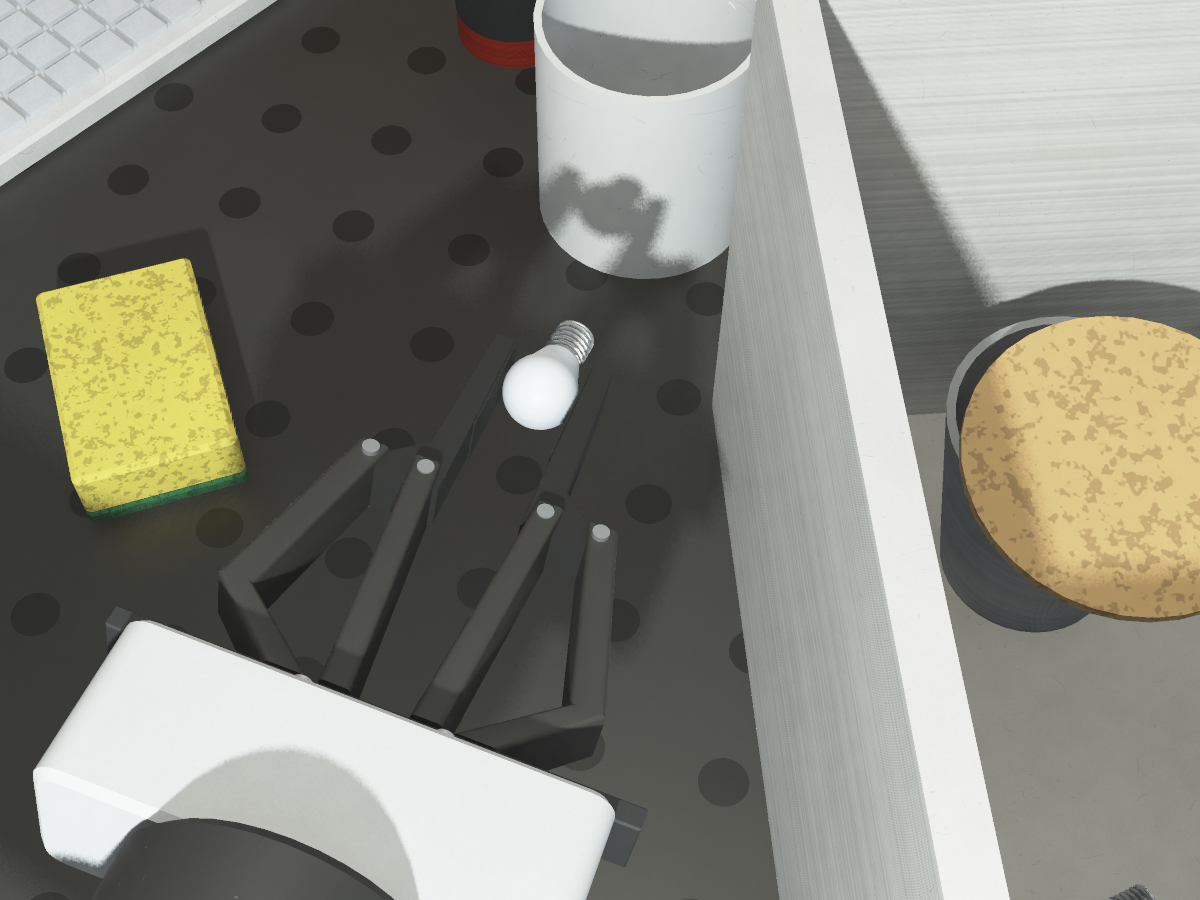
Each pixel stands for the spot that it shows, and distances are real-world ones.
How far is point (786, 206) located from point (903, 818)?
17.3cm

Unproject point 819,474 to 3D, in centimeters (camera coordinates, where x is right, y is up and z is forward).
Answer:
(5.5, -0.6, 42.4)

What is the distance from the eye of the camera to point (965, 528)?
55.5 cm

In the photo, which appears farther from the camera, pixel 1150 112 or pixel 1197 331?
pixel 1197 331

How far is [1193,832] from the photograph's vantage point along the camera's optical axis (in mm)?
553

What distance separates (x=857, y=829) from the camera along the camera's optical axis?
401 millimetres

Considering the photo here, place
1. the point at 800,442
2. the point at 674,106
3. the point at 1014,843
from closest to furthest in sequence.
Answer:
the point at 800,442 < the point at 1014,843 < the point at 674,106

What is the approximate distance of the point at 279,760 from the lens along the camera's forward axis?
358 mm

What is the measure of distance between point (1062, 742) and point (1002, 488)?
0.107 meters

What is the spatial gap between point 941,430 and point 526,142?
0.219 meters

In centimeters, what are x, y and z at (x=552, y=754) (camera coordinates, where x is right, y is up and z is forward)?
(-1.1, -7.1, 39.5)

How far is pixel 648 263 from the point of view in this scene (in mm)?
674

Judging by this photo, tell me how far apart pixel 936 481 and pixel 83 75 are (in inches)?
15.54

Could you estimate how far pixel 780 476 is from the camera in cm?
48.8

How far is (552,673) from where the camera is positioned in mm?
586

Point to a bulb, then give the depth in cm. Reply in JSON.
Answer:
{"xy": [548, 378], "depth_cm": 45.8}

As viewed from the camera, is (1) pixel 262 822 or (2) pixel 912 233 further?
(2) pixel 912 233

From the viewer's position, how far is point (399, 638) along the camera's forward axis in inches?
23.33
